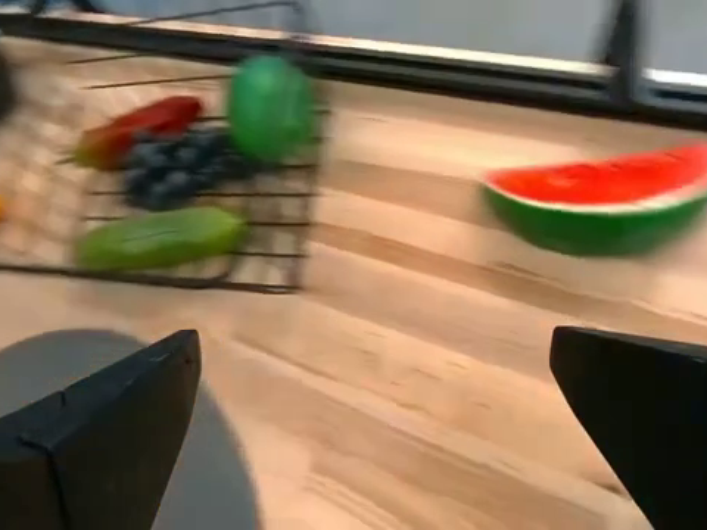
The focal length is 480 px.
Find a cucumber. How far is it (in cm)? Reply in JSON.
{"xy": [164, 240], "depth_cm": 37.3}
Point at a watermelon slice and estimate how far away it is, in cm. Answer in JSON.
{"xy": [611, 206], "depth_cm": 27.4}
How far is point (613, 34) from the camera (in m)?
0.338
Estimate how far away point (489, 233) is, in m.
0.331
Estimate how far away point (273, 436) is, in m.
0.328
